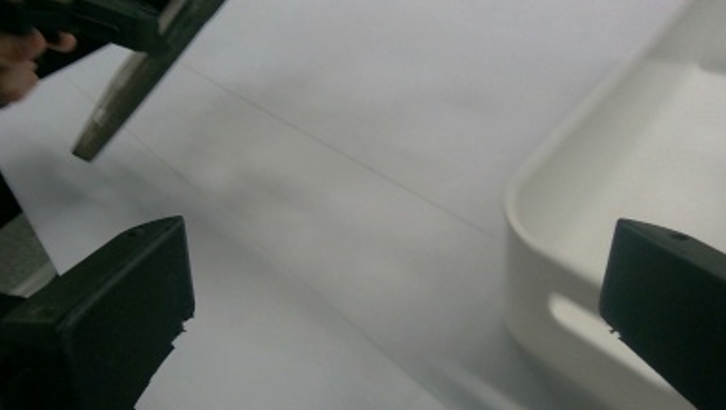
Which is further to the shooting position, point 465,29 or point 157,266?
point 465,29

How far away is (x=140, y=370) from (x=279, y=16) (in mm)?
491

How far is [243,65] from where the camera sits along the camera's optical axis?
43.2cm

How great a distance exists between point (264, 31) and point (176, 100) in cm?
13.1

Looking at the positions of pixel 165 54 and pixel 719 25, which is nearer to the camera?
pixel 165 54

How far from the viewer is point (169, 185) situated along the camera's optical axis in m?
0.333

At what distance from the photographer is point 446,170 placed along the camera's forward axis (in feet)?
0.941

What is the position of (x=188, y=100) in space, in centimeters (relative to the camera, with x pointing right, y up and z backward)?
(-17.4, 10.4, -40.9)

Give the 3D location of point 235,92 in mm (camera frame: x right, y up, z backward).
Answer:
(-123, 109, -401)

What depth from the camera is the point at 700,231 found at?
0.731ft

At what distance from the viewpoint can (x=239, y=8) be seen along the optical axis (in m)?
0.518

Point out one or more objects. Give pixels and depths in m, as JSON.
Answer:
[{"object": "held case", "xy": [146, 67], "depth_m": 0.249}]

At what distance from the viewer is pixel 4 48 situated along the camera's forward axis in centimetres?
22.8

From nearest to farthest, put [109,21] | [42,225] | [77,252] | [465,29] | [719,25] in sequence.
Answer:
[109,21] < [719,25] < [77,252] < [42,225] < [465,29]

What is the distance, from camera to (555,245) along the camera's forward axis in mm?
233

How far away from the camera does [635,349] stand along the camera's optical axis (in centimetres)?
8.5

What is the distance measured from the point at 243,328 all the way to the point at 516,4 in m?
0.382

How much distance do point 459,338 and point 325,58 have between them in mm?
304
